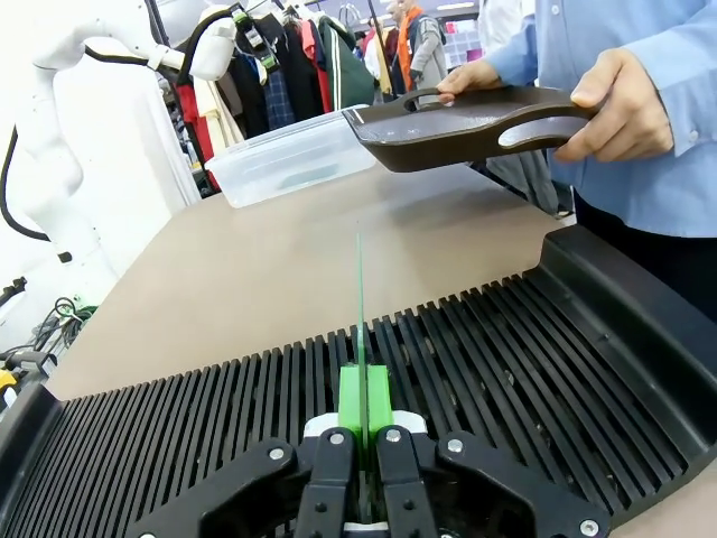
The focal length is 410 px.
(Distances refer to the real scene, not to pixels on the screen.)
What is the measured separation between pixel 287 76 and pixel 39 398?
1.743 metres

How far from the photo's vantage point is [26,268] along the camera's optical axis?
1.159 meters

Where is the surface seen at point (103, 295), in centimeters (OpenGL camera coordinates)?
(-59.8, -4.3, -81.5)

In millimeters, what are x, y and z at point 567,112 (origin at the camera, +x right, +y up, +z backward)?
(151, 119, -250)

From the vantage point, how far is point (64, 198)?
28.81 inches

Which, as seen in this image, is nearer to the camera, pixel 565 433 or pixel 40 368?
pixel 565 433

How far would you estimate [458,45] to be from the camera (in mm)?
6753

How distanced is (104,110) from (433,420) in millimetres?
2009

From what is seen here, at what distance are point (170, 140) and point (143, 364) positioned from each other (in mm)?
1997

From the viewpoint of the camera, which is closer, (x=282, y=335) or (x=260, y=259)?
(x=282, y=335)

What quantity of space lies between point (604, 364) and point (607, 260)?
6.8 cm

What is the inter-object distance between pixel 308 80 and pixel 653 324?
1820 mm

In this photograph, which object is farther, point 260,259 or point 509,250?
point 260,259

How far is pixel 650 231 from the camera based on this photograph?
0.299 metres

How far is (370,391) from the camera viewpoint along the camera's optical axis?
0.140m

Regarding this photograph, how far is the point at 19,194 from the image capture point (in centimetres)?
66.9

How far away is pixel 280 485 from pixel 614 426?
0.501 feet

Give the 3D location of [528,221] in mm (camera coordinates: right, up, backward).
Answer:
(165, 54, -371)

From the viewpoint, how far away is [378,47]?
3.138 metres

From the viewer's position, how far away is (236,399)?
23.7 centimetres

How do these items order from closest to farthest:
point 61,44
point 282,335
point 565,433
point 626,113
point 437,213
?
1. point 565,433
2. point 626,113
3. point 282,335
4. point 437,213
5. point 61,44

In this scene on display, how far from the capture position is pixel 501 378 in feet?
0.657

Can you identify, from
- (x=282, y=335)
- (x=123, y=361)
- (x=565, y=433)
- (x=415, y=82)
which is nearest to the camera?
(x=565, y=433)
